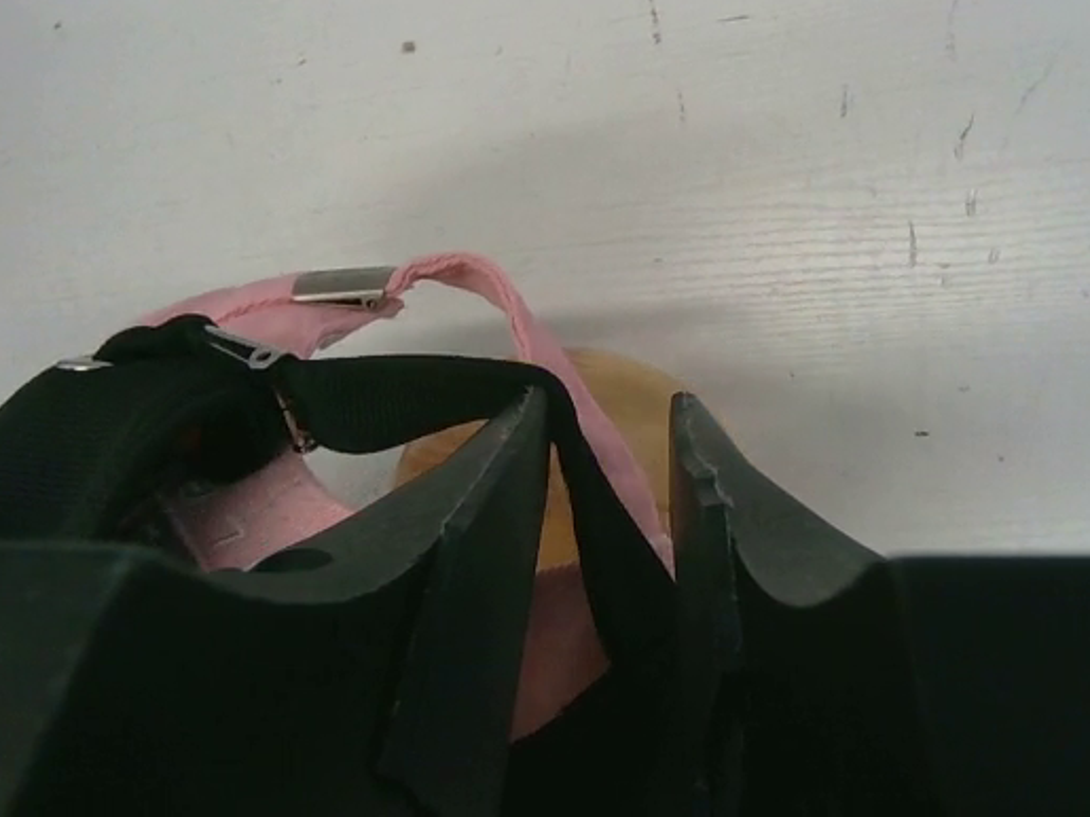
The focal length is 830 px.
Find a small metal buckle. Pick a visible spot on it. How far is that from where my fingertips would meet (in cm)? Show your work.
Where the fingertips would meet: at (606, 414), depth ≈ 14.9 cm
Small metal buckle: at (310, 288), depth ≈ 20.6 cm
Forward = object depth − fingertip depth = 20.6 − 14.9 = 5.7 cm
Right of the fingertips ≈ -7.6 cm
Down from the fingertips ≈ -2.5 cm
Total distance = √(forward² + right² + down²) = √(5.7² + (-7.6)² + (-2.5)²) = 9.8 cm
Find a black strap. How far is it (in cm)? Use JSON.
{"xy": [79, 447], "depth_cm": 14.7}
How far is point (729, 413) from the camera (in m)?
0.32
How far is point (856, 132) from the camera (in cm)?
30.9
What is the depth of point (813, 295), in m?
0.31
